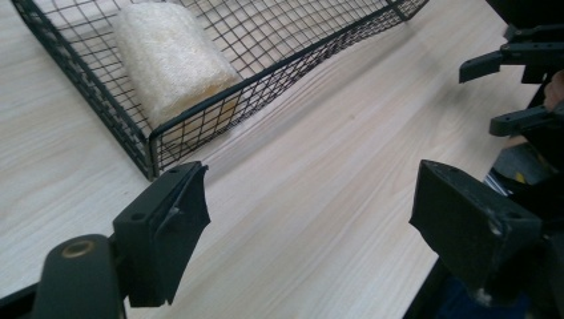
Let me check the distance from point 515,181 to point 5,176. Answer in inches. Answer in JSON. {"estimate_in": 61.6}
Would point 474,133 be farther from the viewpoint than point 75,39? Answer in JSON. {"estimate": true}
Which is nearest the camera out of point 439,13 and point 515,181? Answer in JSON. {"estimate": "point 439,13"}
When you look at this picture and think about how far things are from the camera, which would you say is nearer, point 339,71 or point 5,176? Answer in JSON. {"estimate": "point 5,176"}
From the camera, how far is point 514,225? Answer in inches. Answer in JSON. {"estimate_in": 2.4}
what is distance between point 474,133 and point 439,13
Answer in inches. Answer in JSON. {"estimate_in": 7.5}
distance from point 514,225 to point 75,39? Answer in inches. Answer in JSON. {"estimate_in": 10.8}
